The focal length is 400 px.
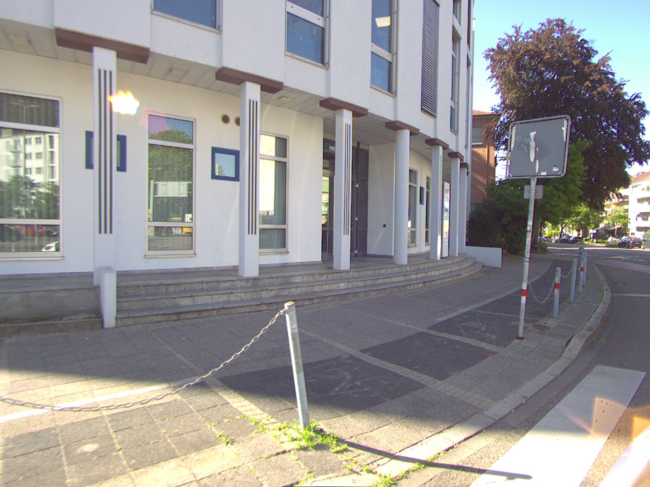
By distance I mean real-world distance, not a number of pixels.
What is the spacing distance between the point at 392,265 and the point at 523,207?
630 inches

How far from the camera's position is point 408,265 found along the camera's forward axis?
10.8 m

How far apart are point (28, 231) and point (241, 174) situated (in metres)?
3.73

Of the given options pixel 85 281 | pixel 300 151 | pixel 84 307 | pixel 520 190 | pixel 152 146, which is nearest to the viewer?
pixel 84 307

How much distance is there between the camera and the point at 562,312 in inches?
288

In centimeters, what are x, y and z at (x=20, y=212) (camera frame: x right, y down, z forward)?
(-518, -52, 687)

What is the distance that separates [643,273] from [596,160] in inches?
512

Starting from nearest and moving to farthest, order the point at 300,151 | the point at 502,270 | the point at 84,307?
the point at 84,307
the point at 300,151
the point at 502,270

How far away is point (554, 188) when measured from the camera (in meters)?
22.1

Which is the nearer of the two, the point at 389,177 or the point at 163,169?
the point at 163,169

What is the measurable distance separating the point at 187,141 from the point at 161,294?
11.3 ft

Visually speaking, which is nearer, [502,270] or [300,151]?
[300,151]

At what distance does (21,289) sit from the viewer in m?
5.57

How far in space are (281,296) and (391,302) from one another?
2.22 meters

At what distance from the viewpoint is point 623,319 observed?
7651 mm

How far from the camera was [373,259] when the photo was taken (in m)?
11.3

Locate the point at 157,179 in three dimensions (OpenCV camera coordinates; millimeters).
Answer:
(-3305, -1208, 7969)

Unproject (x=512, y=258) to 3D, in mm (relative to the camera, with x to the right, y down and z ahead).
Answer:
(10093, 772, 21735)

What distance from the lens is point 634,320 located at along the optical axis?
755 cm

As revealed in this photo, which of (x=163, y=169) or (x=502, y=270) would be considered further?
(x=502, y=270)

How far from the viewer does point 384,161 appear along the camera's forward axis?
43.2ft

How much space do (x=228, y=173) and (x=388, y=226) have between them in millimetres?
6159

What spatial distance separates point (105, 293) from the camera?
18.2 ft
